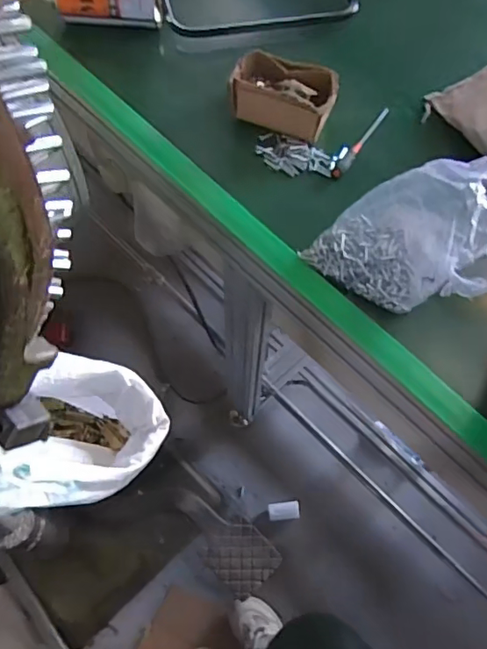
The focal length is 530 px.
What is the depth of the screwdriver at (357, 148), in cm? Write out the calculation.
Edges: (384, 108), (333, 178)
Actual size parallel to the image plane ≈ 13.5 cm
Size in pixels = √((384 − 333)² + (178 − 108)²) = 87 px
Distance = focal length × actual size / size in pixels = 530 × 13.5 / 87 = 82.2 cm
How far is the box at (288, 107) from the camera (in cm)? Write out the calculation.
Edges: (229, 79), (333, 109)
Actual size parallel to the image plane ≈ 16.5 cm
Size in pixels = √((333 − 229)² + (109 − 79)²) = 108 px
Distance = focal length × actual size / size in pixels = 530 × 16.5 / 108 = 81.0 cm
